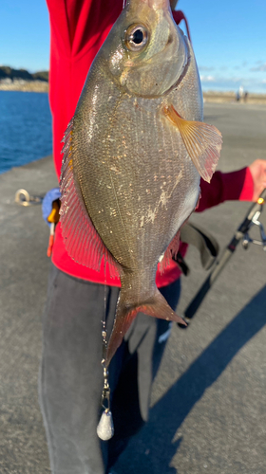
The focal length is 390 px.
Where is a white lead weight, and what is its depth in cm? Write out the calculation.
Location: (105, 426)
Edges: (104, 440), (106, 409)
Size in pixels = sqrt((106 - 104)^2 + (440 - 409)^2) = 31 px
Actual size ≈ 2.2 cm
Depth = focal length * actual size / size in pixels = 390 * 2.2 / 31 = 27.7 cm
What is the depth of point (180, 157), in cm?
20.7
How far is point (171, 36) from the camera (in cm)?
19.8
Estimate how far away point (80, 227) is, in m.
0.230
